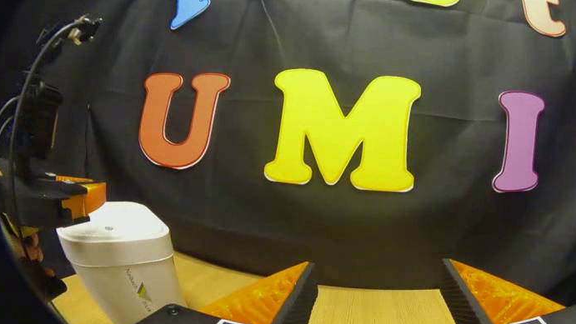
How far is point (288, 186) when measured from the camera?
65.9 centimetres

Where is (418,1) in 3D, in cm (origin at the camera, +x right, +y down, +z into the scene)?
(33.0, -53.4, 56.9)

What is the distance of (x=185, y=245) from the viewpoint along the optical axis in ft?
2.502

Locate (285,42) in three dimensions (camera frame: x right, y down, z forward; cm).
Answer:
(-2.9, -36.4, 66.6)

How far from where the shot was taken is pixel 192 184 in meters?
0.718

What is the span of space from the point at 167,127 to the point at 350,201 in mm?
593

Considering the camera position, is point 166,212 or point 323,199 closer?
point 323,199

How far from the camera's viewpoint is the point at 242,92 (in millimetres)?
689

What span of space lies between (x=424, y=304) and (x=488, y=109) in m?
0.608

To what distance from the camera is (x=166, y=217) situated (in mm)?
758

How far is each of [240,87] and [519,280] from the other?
1.021m

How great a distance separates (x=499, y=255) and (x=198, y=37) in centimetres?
116.7

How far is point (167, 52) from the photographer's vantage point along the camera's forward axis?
783 millimetres

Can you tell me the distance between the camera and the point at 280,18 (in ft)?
2.201

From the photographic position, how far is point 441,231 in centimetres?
56.0

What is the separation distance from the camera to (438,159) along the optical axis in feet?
1.801

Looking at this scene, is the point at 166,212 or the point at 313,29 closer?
the point at 313,29

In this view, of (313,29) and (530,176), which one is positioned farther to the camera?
(313,29)

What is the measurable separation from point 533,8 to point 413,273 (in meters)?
1.015

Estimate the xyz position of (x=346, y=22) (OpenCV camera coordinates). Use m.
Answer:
(0.130, -0.429, 0.625)

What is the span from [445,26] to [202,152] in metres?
0.774
